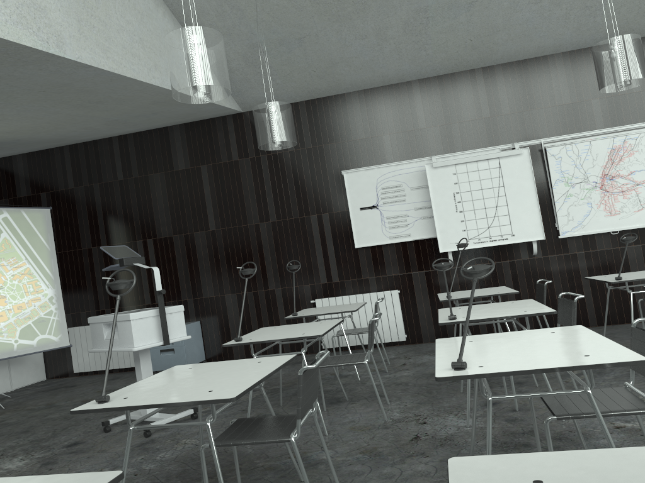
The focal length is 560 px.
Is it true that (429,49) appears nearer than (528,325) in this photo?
No

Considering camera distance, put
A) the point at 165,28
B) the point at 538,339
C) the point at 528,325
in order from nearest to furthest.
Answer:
1. the point at 538,339
2. the point at 528,325
3. the point at 165,28

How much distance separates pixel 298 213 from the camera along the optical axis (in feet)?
23.6

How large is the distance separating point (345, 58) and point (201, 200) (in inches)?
104

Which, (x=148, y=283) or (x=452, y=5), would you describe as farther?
(x=148, y=283)

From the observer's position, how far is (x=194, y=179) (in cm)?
749

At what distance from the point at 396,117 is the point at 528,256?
233 cm

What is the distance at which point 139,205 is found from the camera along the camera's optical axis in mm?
7641

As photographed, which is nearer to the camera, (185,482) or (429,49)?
(185,482)

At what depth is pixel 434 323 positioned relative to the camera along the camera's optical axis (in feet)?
22.4

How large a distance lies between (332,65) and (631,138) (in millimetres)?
3495

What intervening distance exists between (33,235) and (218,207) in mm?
2297

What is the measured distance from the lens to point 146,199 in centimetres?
763

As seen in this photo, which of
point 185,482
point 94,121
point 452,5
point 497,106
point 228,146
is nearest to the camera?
point 185,482

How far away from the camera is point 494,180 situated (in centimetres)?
651

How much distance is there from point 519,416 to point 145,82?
3.93m

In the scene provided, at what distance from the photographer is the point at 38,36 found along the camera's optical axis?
3493mm

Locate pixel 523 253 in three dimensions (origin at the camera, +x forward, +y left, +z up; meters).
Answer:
(6.62, -2.39, -0.14)

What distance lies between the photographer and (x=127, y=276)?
7.65 meters

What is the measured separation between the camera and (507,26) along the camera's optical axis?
619 centimetres

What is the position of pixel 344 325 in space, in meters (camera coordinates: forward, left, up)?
(6.97, -0.27, -1.05)

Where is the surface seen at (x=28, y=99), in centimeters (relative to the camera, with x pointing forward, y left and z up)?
(476, 251, 121)

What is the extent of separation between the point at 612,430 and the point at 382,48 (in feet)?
15.5
